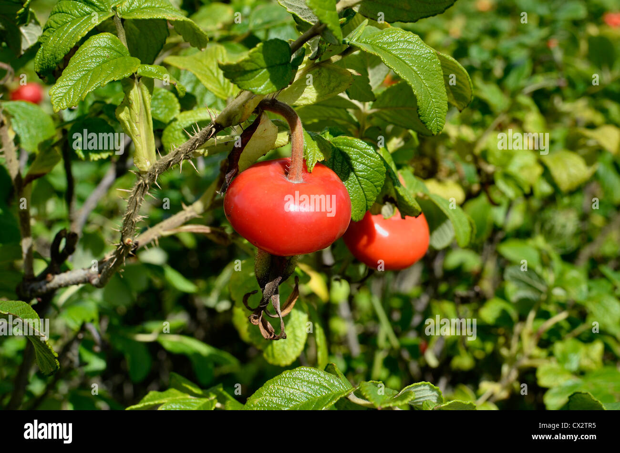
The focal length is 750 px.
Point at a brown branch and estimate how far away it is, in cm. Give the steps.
Pixel: (144, 187)
Opposite edges: (32, 296), (347, 2)
Apparent size = sqrt((347 - 32)^2 + (296 - 2)^2) = 431 px
Actual size: about 9.4 cm
Distance from the camera = focal length * actual size / apparent size = 750 * 9.4 / 431 = 16.4 cm
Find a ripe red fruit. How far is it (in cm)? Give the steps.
Pixel: (288, 207)
Opposite edges: (223, 201), (350, 215)
Apparent size = sqrt((350 - 223)^2 + (215 - 201)^2) = 128 px
Actual size: about 2.4 cm
Distance from the camera = focal length * actual size / apparent size = 750 * 2.4 / 128 = 14.1 cm
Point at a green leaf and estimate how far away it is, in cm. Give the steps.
Pixel: (299, 391)
Opposite edges: (247, 398), (349, 387)
Apparent size = sqrt((349 - 247)^2 + (398 - 387)^2) = 103 px
Actual size: about 2.2 cm
Distance from the camera = focal length * actual size / apparent size = 750 * 2.2 / 103 = 16.0 cm
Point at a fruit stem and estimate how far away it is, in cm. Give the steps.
Pixel: (294, 135)
Opposite edges: (276, 99), (303, 181)
Apparent size = sqrt((303 - 276)^2 + (181 - 99)^2) = 86 px
Actual size: about 1.6 cm
Distance from the camera = focal length * actual size / apparent size = 750 * 1.6 / 86 = 14.0 cm
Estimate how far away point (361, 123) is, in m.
0.19
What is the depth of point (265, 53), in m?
0.13
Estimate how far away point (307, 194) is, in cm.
14.1
